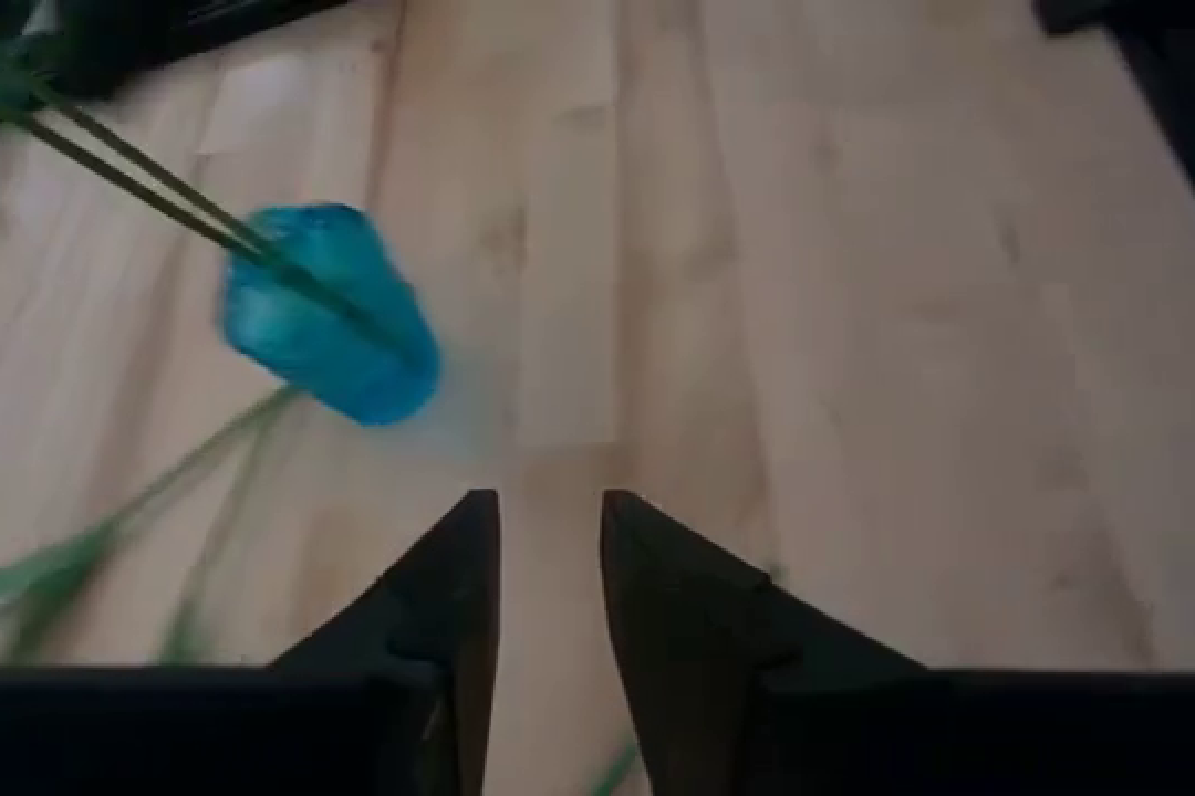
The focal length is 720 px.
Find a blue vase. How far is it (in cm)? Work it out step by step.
Position in the image: (372, 379)
Edge pixels: (293, 384), (380, 242)
Size in the image = √((380 − 293)² + (384 − 242)²) = 167 px
Physical size ≈ 6.3 cm
Distance from the camera = focal length × physical size / size in the image = 720 × 6.3 / 167 = 27.2 cm
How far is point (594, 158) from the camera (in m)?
0.345
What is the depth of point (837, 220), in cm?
28.4
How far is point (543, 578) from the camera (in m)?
0.259
